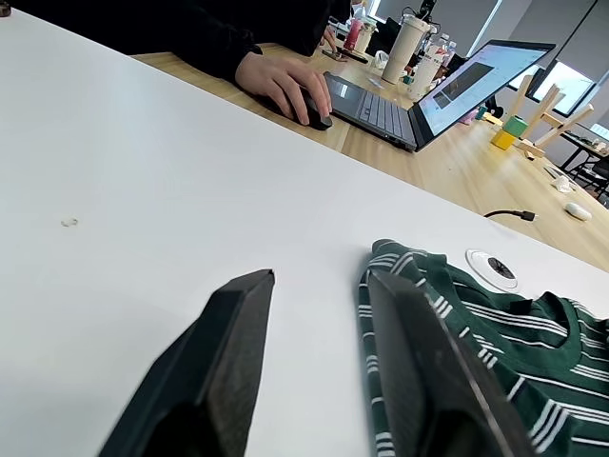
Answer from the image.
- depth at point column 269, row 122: 363 millimetres
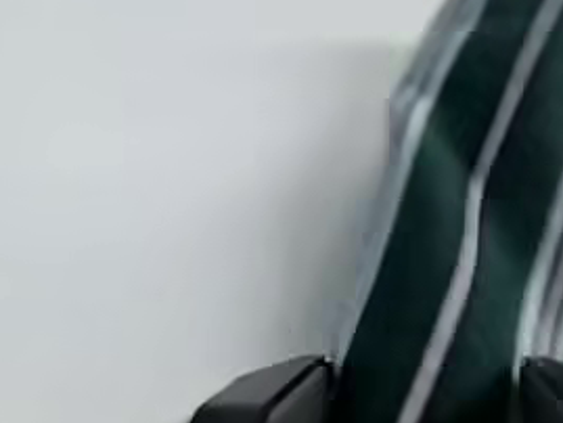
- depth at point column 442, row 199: 108 millimetres
